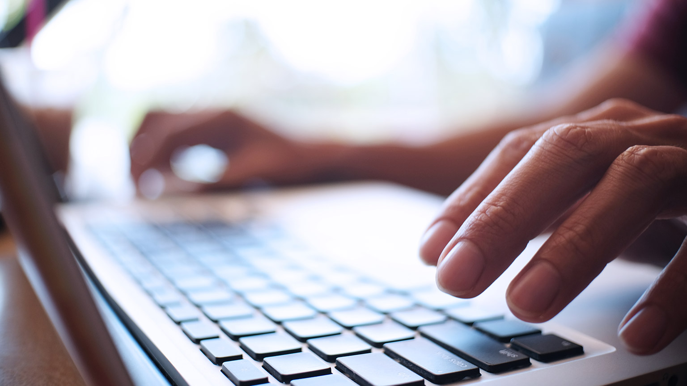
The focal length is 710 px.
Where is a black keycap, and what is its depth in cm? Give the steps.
Location: (475, 347)
Edge pixels: (422, 326), (525, 366)
Span in the image = sqrt((525 - 422)^2 + (366 - 326)^2) = 110 px
Physical span: about 2.9 cm
Depth = focal length * physical span / span in the image = 710 * 2.9 / 110 = 18.7 cm
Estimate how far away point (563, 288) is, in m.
0.183
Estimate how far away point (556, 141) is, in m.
0.206
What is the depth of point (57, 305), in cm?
13.4
